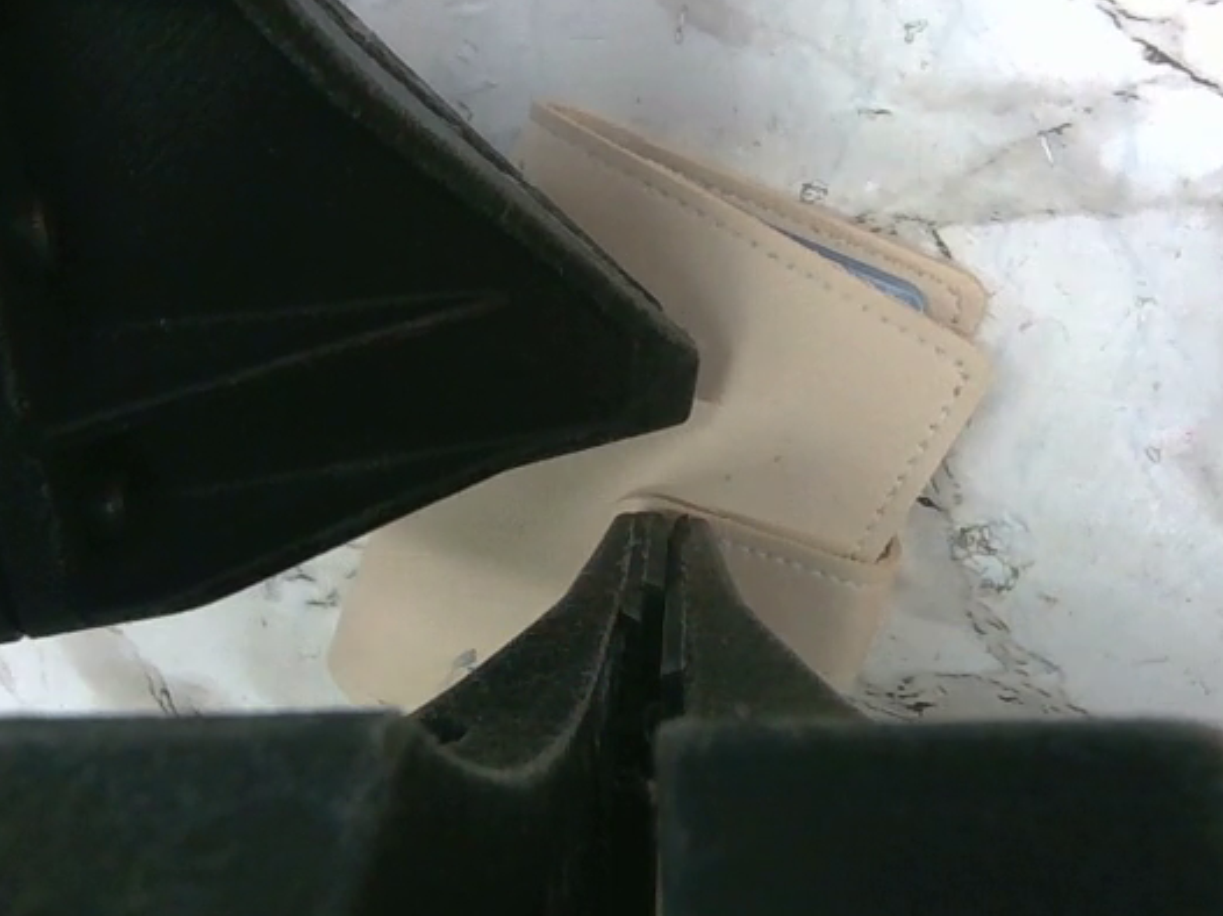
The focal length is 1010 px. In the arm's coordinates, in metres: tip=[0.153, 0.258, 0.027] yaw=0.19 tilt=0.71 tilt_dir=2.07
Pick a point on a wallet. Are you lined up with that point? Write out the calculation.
Wallet: pixel (826, 315)
Going straight down, the gripper lands at: (708, 500)
Error right in the picture ≈ 0.022 m
Error up in the picture ≈ 0.034 m
Picture right, in the arm's axes = (cos(yaw), sin(yaw)) = (cos(0.19), sin(0.19)) = (0.982, 0.189)
Picture up, in the arm's axes = (-sin(yaw), cos(yaw)) = (-0.189, 0.982)
Move = error right × picture right + error up × picture up = 0.022 × (0.982, 0.189) + 0.034 × (-0.189, 0.982) = (0.015, 0.038) m
New position = tip + move = (0.153, 0.258) + (0.015, 0.038) = (0.168, 0.296) m
Length of the move = √(0.015² + 0.038²) = 0.041 m
Lined up (within 0.02 m)? 0.041 ≥ 0.02, so no
